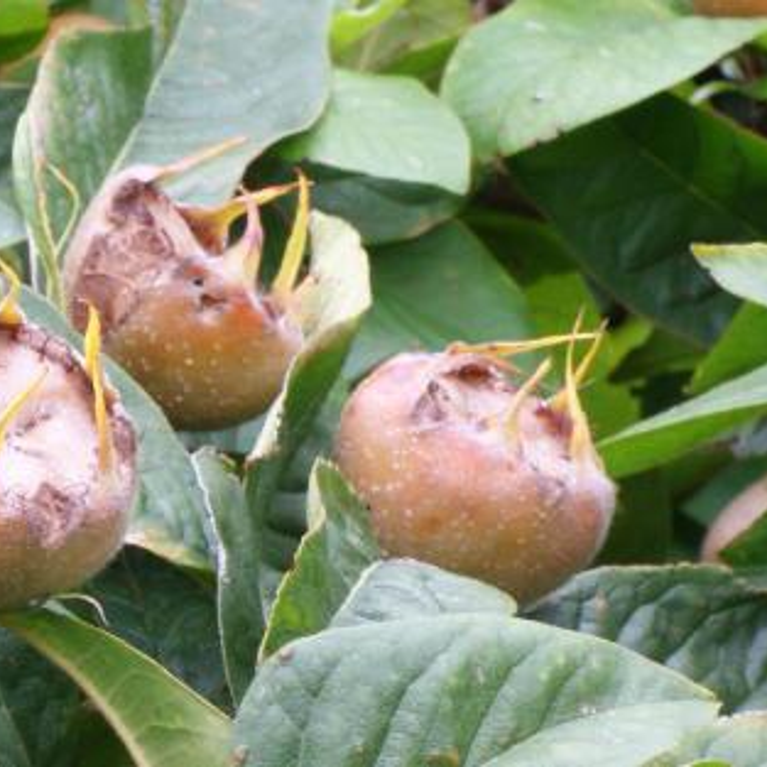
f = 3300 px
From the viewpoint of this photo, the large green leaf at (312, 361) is forty-eight centimetres away.
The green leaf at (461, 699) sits forty-two centimetres from the camera.
